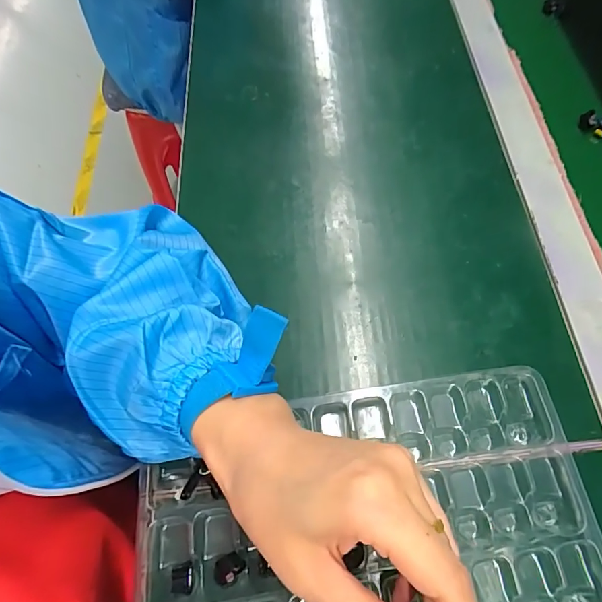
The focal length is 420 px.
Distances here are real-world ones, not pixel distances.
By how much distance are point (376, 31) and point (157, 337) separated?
0.42 m

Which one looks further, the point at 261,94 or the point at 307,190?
the point at 261,94

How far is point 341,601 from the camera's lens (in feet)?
0.49

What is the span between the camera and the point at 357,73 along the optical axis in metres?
0.45

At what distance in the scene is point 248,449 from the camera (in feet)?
0.63

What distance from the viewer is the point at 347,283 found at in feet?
1.08

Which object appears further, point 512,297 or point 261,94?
point 261,94

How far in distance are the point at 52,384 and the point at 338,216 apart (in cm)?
23.8

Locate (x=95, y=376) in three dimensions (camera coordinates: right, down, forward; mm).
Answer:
(-103, 39, 226)

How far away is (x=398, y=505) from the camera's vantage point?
0.476 feet

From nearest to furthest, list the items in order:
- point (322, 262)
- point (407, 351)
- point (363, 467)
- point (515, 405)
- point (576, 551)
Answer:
point (363, 467), point (576, 551), point (515, 405), point (407, 351), point (322, 262)

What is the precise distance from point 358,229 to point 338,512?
249mm

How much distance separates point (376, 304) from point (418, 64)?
27.9 centimetres

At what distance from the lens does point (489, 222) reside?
1.144 ft

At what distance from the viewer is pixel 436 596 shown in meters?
0.14

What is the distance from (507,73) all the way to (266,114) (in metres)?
0.26

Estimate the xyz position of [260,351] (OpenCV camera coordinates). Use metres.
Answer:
(-0.020, 0.027, 0.224)

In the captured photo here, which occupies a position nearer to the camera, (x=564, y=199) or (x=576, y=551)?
(x=576, y=551)

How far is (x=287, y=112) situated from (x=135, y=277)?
247mm

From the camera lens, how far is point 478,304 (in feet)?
1.02

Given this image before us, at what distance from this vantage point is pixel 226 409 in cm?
21.1

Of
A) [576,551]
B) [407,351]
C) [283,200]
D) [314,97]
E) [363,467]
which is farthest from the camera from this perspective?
[314,97]

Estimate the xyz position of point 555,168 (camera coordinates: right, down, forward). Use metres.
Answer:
(0.233, -0.120, 0.367)
